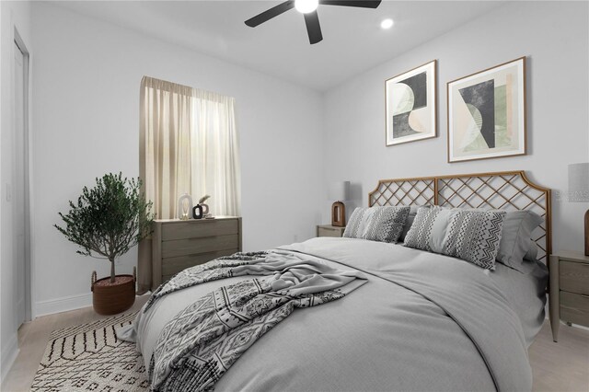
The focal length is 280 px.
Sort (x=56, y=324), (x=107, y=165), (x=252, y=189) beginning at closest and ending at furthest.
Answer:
(x=56, y=324), (x=107, y=165), (x=252, y=189)

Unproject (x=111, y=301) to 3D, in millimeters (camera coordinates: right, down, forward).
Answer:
(-1618, 933, 2459)

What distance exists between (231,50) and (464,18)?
2520mm

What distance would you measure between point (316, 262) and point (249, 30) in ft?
8.55

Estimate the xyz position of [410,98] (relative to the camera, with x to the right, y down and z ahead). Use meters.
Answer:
(1.38, -1.16, 3.29)

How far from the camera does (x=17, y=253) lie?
7.47ft

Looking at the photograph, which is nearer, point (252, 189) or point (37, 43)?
point (37, 43)

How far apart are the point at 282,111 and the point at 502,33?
105 inches

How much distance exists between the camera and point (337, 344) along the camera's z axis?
935 mm

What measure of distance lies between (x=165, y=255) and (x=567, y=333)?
3.52 m

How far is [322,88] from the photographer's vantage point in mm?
4484

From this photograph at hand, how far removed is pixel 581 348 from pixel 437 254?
1.17 meters

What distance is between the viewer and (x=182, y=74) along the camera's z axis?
332 centimetres

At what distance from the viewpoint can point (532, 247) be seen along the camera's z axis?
6.78 feet

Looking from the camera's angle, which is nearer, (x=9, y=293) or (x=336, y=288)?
(x=336, y=288)

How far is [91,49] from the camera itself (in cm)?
278

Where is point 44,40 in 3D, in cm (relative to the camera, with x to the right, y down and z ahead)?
(-232, -144, 258)

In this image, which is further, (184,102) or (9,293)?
(184,102)

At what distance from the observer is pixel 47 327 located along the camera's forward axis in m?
2.31

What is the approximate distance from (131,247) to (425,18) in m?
3.74

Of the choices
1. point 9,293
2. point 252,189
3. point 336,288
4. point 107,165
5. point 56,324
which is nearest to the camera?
point 336,288

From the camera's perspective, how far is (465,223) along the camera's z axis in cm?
202

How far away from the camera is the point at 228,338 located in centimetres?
101
